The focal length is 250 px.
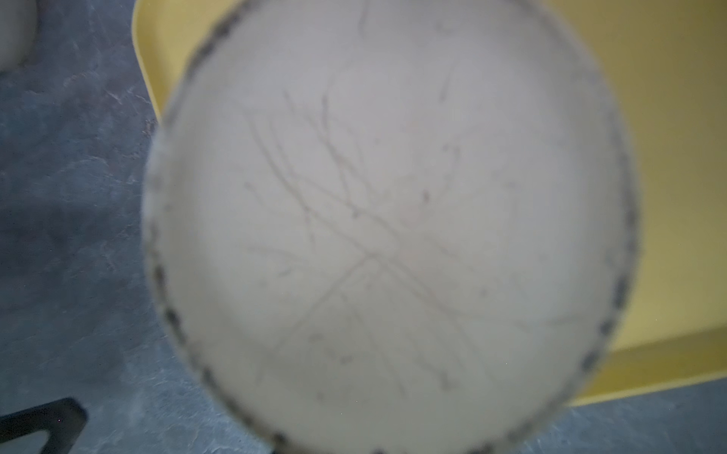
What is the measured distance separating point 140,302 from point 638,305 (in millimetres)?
282

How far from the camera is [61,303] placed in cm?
19.1

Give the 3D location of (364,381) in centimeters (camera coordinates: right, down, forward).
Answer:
(0.3, 4.2, 7.2)

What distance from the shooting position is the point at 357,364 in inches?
2.91

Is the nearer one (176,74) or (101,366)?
(176,74)

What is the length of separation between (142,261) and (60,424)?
0.279ft

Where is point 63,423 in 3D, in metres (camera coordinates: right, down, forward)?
(-0.142, 0.090, 0.123)

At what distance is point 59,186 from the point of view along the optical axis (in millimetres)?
188

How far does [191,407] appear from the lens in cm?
16.9

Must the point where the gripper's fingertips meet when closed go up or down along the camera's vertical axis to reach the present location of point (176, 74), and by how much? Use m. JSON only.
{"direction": "up", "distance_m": 0.138}

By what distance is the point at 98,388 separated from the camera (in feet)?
0.61

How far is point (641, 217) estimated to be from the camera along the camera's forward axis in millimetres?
111

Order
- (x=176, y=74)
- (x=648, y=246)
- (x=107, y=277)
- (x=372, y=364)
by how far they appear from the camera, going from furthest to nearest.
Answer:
1. (x=107, y=277)
2. (x=176, y=74)
3. (x=648, y=246)
4. (x=372, y=364)

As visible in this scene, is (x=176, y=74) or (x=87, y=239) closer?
(x=176, y=74)

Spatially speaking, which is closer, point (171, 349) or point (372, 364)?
point (372, 364)

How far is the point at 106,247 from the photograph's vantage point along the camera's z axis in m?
0.18

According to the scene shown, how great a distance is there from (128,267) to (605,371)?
0.912ft

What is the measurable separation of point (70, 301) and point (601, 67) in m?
0.35

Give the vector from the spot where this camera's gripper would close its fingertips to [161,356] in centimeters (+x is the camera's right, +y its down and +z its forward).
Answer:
(-13.1, 3.4, 7.9)

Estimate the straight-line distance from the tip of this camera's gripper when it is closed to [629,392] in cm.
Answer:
11.5

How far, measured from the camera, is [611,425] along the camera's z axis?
0.12 metres

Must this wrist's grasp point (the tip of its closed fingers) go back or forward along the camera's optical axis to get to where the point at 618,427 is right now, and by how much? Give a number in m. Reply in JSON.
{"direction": "forward", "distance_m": 0.024}

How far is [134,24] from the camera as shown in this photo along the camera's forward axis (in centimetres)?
14.9

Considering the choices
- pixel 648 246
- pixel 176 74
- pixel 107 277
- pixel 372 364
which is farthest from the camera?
pixel 107 277

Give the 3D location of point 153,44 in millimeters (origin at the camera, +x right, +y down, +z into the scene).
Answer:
(-123, -104, 155)

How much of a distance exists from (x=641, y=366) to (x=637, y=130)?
0.312 feet

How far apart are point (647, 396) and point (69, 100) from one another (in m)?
0.38
